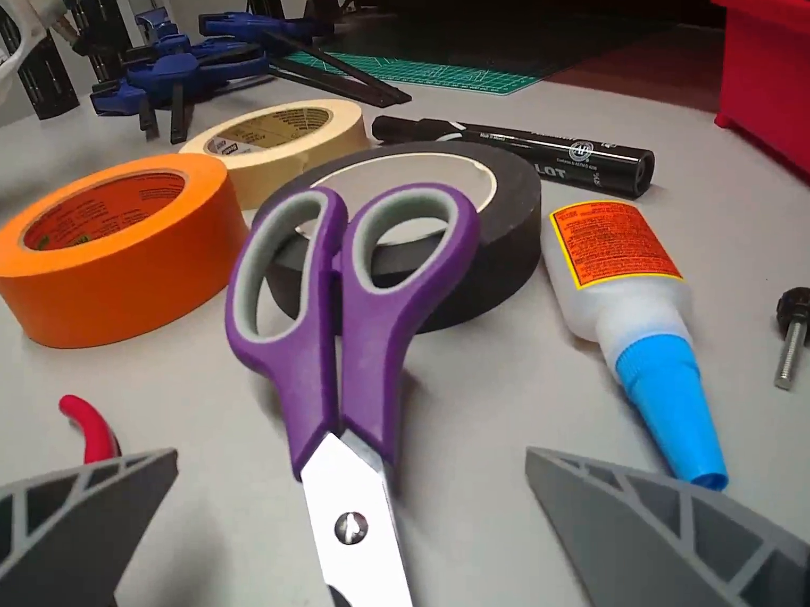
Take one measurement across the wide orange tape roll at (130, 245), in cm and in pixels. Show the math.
True size ≈ 10.3 cm
Edges: (5, 301), (237, 203)
Size in pixels = sqrt((237 - 5)^2 + (301 - 203)^2) = 252 px
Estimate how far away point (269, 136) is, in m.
0.347
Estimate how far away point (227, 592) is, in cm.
11.3
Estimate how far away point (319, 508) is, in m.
0.104
